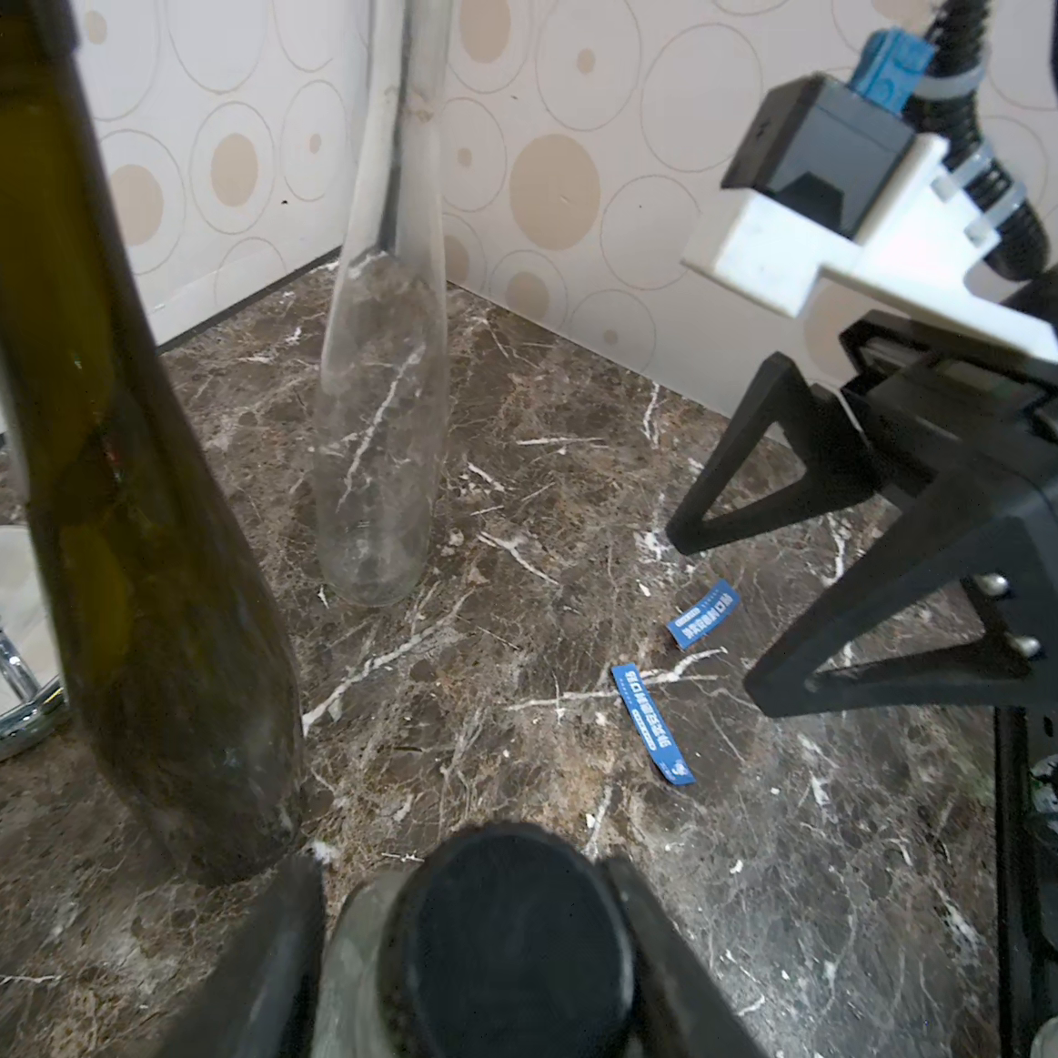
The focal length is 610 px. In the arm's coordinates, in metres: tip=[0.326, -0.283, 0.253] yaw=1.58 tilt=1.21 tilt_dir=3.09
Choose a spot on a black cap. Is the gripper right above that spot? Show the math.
Black cap: at (517, 952)
Spot straight below the gripper: (454, 888)
Gap right in the picture: about 0.003 m
Gap up in the picture: about -0.013 m
Picture right, in the arm's axes = (cos(yaw), sin(yaw)) = (cos(1.58), sin(1.58)) = (-0.009, 1.000)
Picture up, in the arm's axes = (-sin(yaw), cos(yaw)) = (-1.000, -0.009)
Move = gap right * picture right + gap up * picture up = 0.003 * (-0.009, 1.000) + (-0.013) * (-1.000, -0.009) = (0.013, 0.003) m
New position = tip + move = (0.326, -0.283) + (0.013, 0.003) = (0.339, -0.280) m
Length of the move = sqrt(0.013^2 + 0.003^2) = 0.013 m
Lined up (within 0.02 m)? 0.013 < 0.02, so yes
